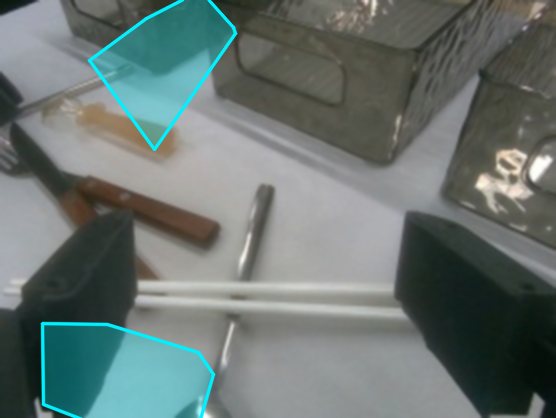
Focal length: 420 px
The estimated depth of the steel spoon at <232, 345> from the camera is 0.19 metres.
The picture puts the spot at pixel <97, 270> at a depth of 0.07 metres.
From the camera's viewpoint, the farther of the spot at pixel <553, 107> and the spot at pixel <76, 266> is the spot at pixel <553, 107>.
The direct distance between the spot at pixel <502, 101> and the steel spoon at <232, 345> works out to 0.16 metres.
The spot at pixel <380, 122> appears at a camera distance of 0.25 metres.
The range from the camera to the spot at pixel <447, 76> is 0.28 metres.
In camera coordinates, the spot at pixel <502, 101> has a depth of 0.19 metres.
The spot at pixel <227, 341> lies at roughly 0.19 metres from the camera.
